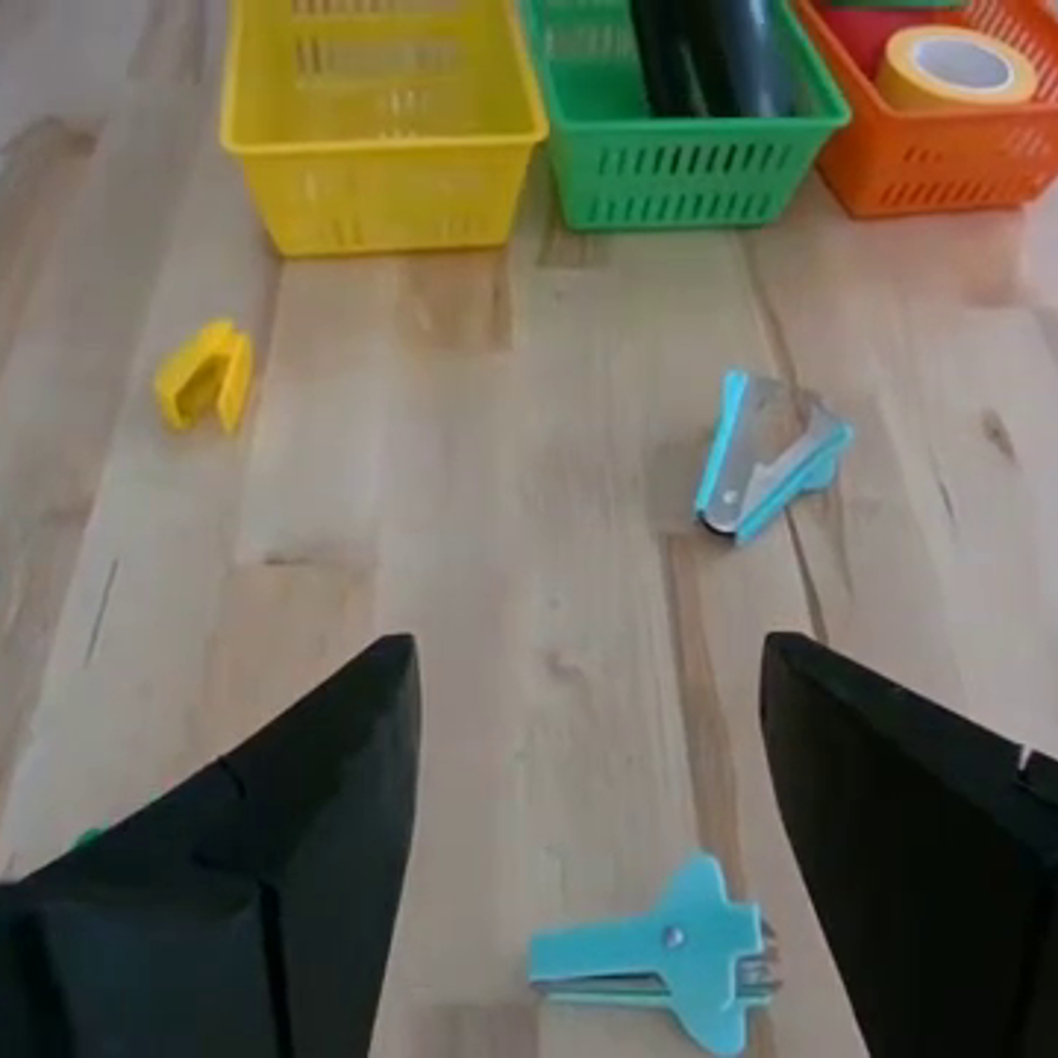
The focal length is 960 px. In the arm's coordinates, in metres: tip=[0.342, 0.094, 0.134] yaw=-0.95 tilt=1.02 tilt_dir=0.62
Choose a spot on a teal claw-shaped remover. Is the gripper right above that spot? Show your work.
Teal claw-shaped remover: at (665, 956)
Spot straight below the gripper: (574, 955)
Error right in the image ≈ 0.018 m
Error up in the image ≈ -0.002 m
Image right, in the arm's axes = (cos(yaw), sin(yaw)) = (cos(-0.95), sin(-0.95)) = (0.582, -0.813)
Image up, in the arm's axes = (-sin(yaw), cos(yaw)) = (0.813, 0.582)
Move = error right × image right + error up × image up = 0.018 × (0.582, -0.813) + (-0.002) × (0.813, 0.582) = (0.009, -0.016) m
Target = tip + move = (0.342, 0.094) + (0.009, -0.016) = (0.351, 0.078) m
Length of the move = √(0.009² + (-0.016)²) = 0.018 m
Lined up (within 0.02 m)? 0.018 < 0.02, so yes
